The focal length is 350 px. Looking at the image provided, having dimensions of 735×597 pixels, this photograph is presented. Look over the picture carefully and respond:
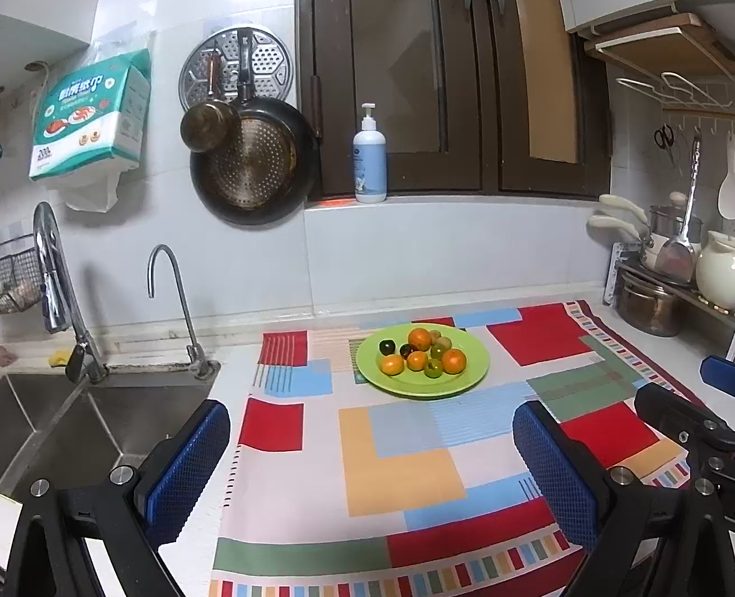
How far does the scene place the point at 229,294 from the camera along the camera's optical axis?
0.639 m

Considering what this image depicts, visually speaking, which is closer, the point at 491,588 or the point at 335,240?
the point at 491,588

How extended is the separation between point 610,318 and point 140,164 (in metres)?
1.064

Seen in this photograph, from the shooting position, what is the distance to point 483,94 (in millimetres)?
610

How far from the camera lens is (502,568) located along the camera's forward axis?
0.226 metres

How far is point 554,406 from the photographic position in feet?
1.424

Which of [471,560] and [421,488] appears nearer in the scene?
[471,560]

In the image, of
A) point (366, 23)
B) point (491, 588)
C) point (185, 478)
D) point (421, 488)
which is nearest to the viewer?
point (185, 478)

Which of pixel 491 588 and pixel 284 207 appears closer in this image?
pixel 491 588

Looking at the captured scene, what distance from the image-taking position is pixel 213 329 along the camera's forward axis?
2.124ft

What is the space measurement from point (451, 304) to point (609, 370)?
34.7cm

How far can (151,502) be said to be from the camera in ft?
0.197

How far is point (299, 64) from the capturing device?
21.56 inches

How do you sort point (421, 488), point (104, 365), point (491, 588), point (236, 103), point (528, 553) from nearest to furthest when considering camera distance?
point (491, 588) < point (528, 553) < point (421, 488) < point (236, 103) < point (104, 365)

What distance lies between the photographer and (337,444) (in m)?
0.406

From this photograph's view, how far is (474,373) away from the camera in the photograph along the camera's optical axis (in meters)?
0.508

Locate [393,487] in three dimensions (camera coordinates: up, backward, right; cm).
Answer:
(-20.9, -33.9, 2.8)

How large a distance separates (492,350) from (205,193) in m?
0.584

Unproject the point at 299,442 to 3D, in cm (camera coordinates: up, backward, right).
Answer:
(-18.6, -40.9, -8.8)

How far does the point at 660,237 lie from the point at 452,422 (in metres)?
0.624

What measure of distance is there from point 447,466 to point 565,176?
2.340 feet

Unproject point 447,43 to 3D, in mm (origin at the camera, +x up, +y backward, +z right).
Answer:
(537, -561, 166)

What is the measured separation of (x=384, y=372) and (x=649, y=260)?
645mm
